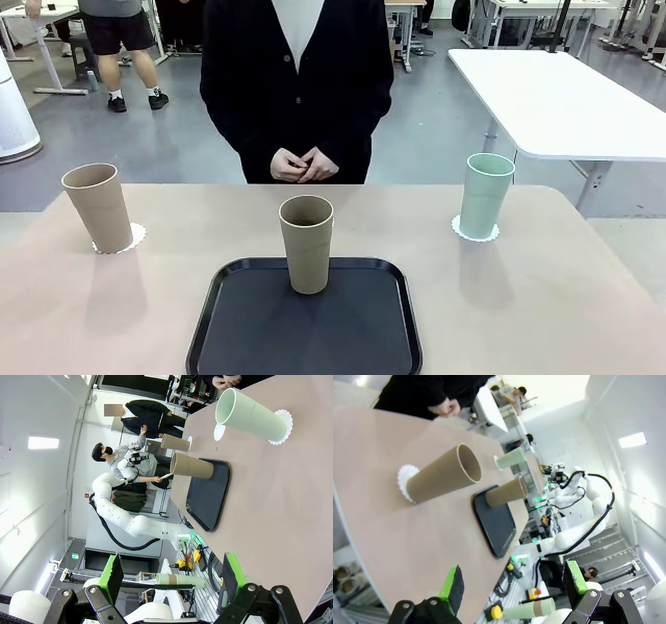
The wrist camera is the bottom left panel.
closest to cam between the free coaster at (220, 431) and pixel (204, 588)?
the free coaster at (220, 431)

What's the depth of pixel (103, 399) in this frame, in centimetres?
approx. 380.8 centimetres

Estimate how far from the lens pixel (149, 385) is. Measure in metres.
approx. 3.822 metres

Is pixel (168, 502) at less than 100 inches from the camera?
no

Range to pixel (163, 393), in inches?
approx. 155.1 inches

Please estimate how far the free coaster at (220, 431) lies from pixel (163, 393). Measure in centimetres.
approx. 402.4 centimetres

